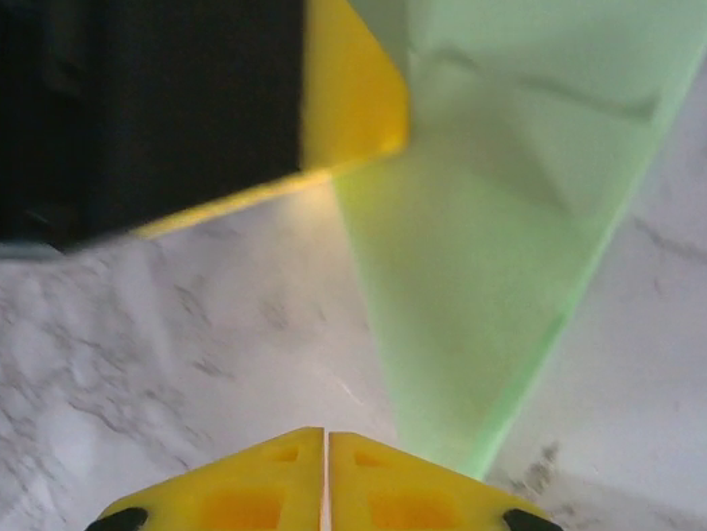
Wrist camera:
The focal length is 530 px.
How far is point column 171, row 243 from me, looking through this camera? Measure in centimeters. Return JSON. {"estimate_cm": 16.3}
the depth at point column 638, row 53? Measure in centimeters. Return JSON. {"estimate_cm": 9.8}
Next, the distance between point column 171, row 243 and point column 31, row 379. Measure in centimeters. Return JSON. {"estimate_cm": 9.9}
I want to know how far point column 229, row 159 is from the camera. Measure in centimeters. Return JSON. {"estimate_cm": 8.4}
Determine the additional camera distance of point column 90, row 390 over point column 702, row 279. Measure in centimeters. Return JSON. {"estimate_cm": 9.2}
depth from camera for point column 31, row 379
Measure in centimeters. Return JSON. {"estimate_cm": 20.6}
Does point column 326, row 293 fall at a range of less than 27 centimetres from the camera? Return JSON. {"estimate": true}
